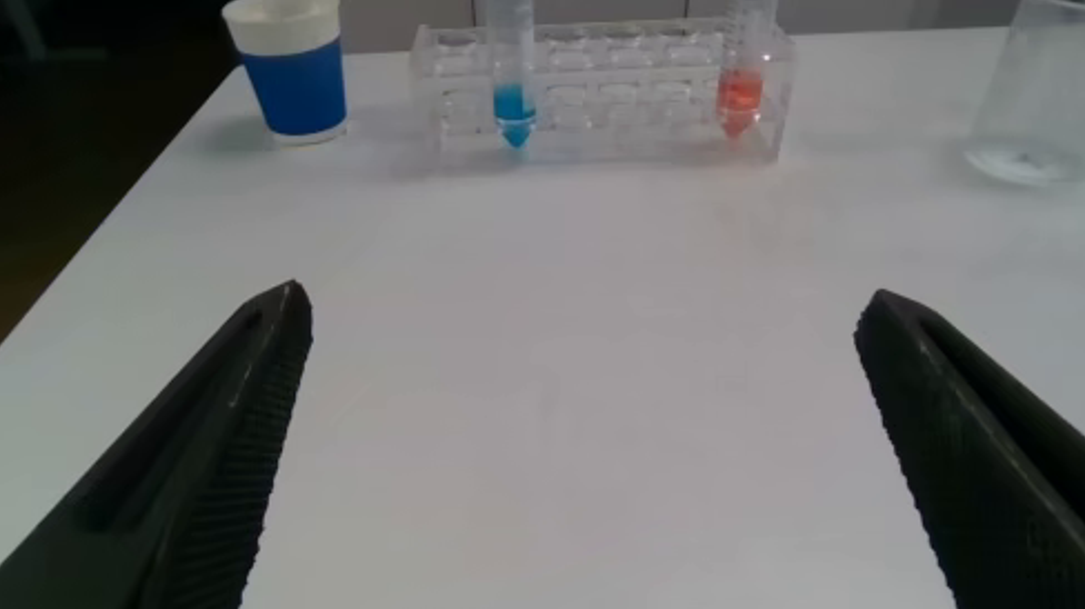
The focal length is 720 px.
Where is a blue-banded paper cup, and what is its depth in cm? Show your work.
Location: (285, 23)
Edges: (247, 69), (340, 63)
Span in the image = sqrt((340 - 247)**2 + (69 - 63)**2) = 93 px
Physical span ~ 6.2 cm
Distance = focal length * physical span / span in the image = 720 * 6.2 / 93 = 48.0 cm
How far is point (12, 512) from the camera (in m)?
0.282
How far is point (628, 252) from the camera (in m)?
0.398
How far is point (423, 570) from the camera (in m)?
0.253
